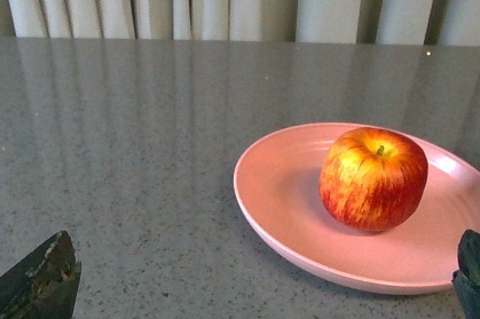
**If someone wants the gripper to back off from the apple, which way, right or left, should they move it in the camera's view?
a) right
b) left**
b) left

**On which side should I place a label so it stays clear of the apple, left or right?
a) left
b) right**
a) left

